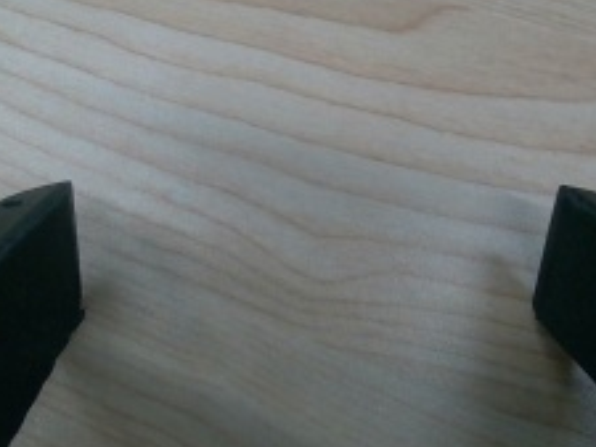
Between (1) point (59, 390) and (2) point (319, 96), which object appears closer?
(1) point (59, 390)

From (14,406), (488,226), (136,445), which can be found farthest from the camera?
(488,226)

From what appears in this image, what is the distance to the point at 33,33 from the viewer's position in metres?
0.125

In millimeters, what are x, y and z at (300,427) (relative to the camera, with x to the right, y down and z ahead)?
(0, 33, 95)

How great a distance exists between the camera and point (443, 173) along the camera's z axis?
0.116 meters

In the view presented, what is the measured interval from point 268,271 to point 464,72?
2.47 inches

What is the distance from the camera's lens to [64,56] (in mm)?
123

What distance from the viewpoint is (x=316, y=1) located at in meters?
0.134

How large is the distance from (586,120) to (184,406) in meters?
0.098

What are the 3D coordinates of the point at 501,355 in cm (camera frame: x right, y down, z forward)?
(3.4, 2.2, 10.2)

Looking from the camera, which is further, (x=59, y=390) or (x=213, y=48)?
(x=213, y=48)

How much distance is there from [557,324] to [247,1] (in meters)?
0.094

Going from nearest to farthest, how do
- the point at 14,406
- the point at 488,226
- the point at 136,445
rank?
the point at 14,406
the point at 136,445
the point at 488,226

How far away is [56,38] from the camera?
125 millimetres

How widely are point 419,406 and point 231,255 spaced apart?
0.041 meters

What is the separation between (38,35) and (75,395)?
8.1 cm

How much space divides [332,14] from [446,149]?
0.042 metres

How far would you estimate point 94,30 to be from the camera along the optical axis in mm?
126

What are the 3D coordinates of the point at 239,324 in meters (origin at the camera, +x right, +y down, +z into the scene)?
(-0.010, 0.017, 0.101)

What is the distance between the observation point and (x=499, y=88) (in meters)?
0.126

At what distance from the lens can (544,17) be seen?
13.5cm

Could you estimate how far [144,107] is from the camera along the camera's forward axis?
11.8 centimetres

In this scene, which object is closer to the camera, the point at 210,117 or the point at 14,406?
the point at 14,406
